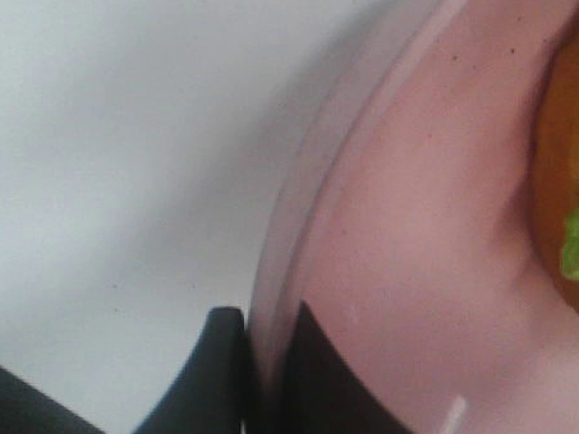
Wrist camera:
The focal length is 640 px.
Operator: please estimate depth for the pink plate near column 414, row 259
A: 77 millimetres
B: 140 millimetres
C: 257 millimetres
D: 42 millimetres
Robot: B
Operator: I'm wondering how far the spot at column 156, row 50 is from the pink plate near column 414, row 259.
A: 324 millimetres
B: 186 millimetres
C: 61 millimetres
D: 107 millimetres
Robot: D
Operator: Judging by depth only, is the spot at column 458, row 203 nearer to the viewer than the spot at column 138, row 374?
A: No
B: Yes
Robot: B
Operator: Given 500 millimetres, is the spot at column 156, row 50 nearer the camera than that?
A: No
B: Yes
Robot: B
